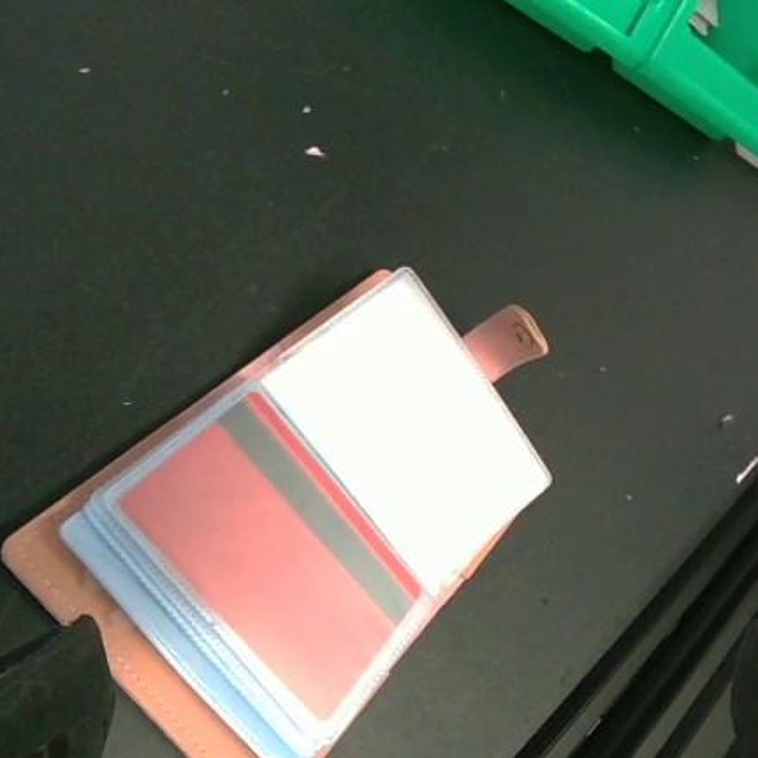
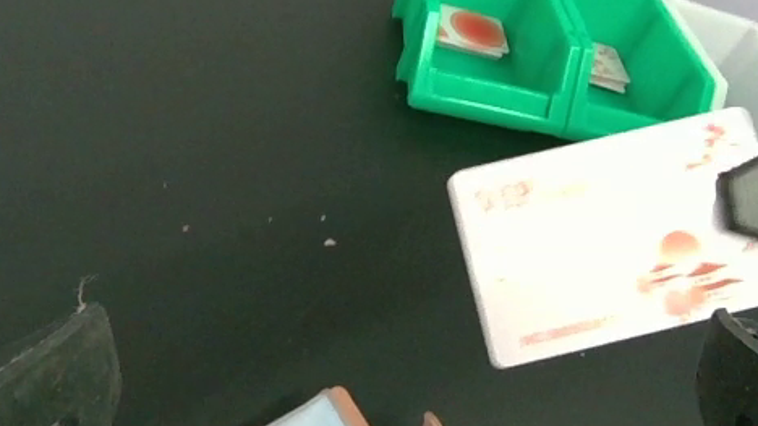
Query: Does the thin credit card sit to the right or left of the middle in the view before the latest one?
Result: Left
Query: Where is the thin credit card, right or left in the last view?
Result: Right
